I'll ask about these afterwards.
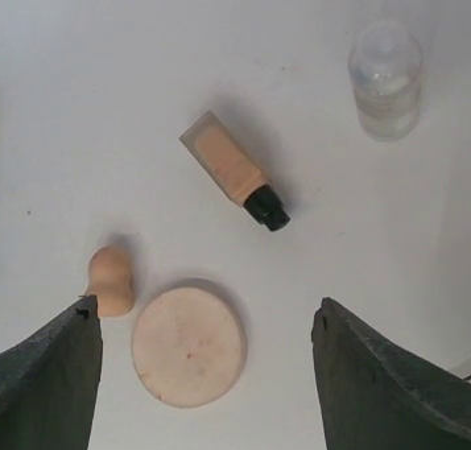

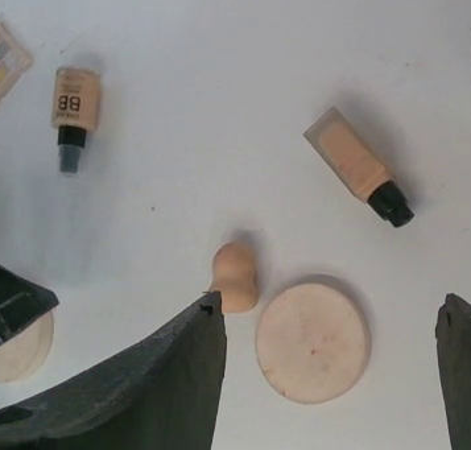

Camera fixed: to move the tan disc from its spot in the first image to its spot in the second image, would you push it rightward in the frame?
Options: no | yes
yes
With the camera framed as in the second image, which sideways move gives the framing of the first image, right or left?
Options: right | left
right
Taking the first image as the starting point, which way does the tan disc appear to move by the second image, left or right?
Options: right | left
right
